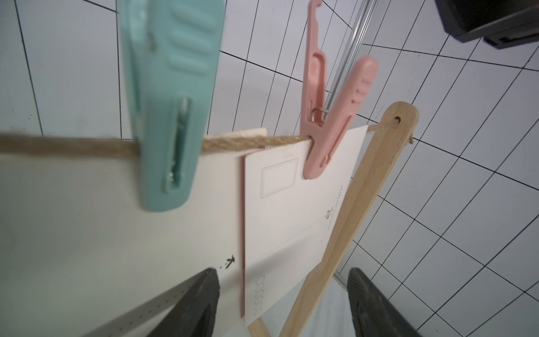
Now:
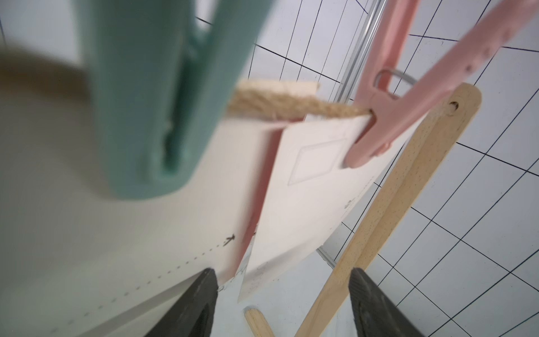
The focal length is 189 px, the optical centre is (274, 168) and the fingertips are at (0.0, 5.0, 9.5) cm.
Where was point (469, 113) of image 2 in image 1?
[408, 125]
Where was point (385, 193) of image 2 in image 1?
[351, 192]
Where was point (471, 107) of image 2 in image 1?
[409, 121]
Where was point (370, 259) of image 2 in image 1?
[343, 250]
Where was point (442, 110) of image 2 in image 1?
[389, 124]
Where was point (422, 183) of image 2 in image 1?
[379, 183]
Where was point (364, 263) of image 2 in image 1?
[337, 253]
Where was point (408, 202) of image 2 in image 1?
[369, 199]
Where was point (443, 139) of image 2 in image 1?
[391, 146]
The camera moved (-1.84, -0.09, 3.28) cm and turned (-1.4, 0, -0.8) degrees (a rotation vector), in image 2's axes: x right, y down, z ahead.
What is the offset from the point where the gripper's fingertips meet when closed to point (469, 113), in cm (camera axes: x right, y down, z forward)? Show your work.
Same point in image 1: (408, 125)
Lens distortion: small
Without the rotation = (408, 125) rotated by (1.4, 0, 0.8) degrees = (409, 122)
Parallax in x = 409 - 469 = -60 px
Pixels from centre = 409 - 274 = 135 px
Depth = (focal length * move right - pixels from centre * move ahead) / parallax = (189 * (-1.84) - 135 * 3.28) / (-60) = (-347.76 - 442.8) / (-60) = -790.56 / (-60) = 13.2 cm
Right of the camera ≈ 13.6 cm
Down from the camera ≈ -3.6 cm
From the fingertips = (right, down, depth) - fingertips = (13.6, -3.6, 13.2) - (0.0, 5.0, 9.5) = (13.6, -8.6, 3.7) cm
Between the fingers? no
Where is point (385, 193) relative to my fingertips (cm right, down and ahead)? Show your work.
Same point in image 1: (351, 192)
Lens distortion: small
Without the rotation = (351, 192) rotated by (1.4, 0, 0.8) degrees = (350, 188)
Parallax in x = 350 - 385 = -35 px
Pixels from centre = 350 - 274 = 76 px
Depth = (focal length * move right - pixels from centre * move ahead) / parallax = (189 * (-1.84) - 76 * 3.28) / (-35) = (-347.76 - 249.28) / (-35) = -597.04 / (-35) = 17.1 cm
Right of the camera ≈ 10.0 cm
Down from the camera ≈ 2.1 cm
From the fingertips = (right, down, depth) - fingertips = (10.0, 2.1, 17.1) - (0.0, 5.0, 9.5) = (10.0, -2.9, 7.6) cm
Between the fingers? no
